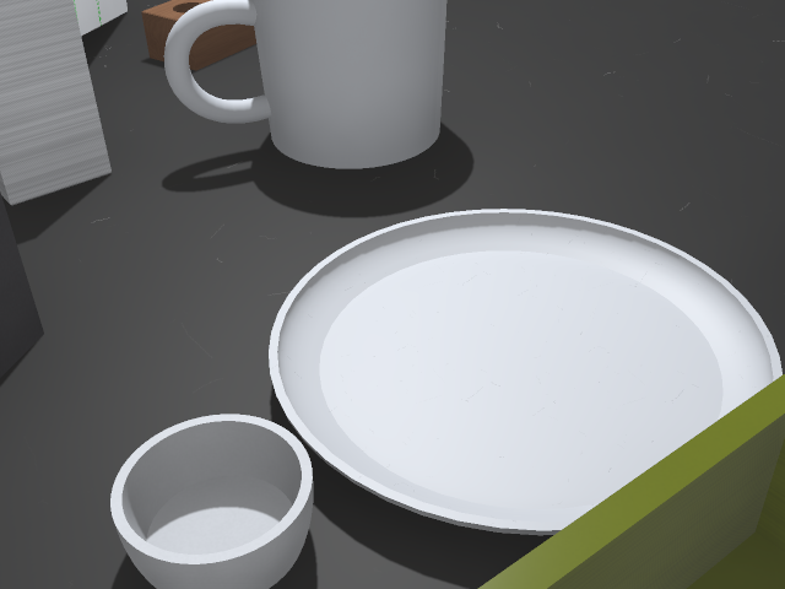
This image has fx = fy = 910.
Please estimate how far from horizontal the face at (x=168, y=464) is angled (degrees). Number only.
83
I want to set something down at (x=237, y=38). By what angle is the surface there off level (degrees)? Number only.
90
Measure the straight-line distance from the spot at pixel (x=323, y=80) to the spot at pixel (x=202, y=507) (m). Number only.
0.191
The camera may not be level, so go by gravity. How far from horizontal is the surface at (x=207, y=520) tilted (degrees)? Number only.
0
